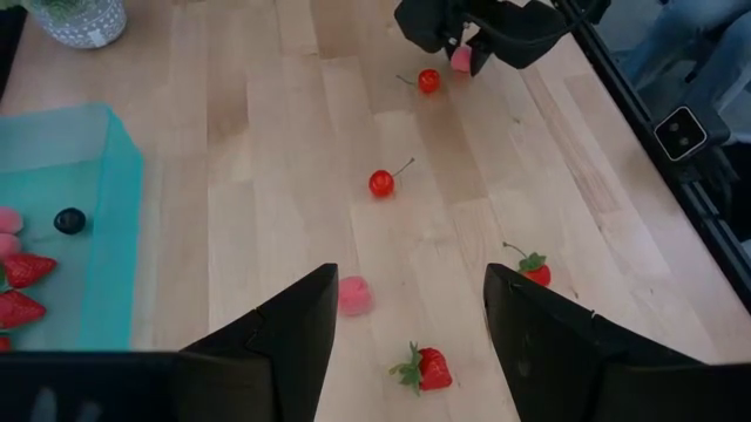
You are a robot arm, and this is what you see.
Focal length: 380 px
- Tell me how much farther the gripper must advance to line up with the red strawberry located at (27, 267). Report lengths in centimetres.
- That'd be 20.1 centimetres.
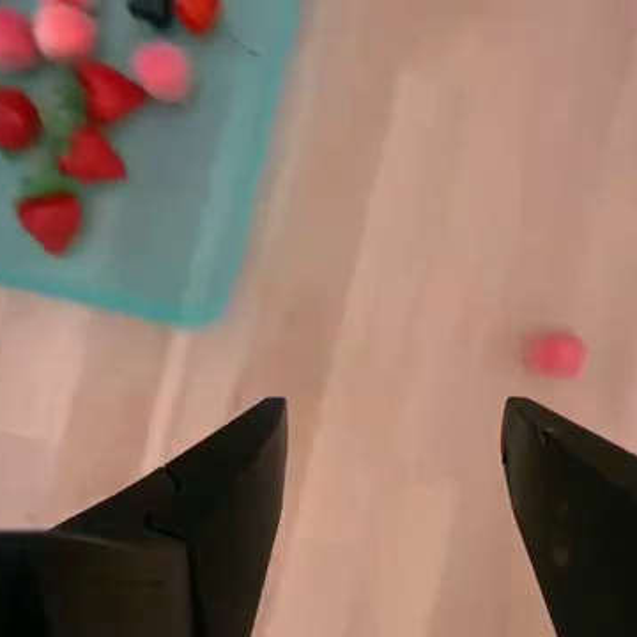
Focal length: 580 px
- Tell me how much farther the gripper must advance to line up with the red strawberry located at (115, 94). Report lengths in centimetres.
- That'd be 23.7 centimetres.
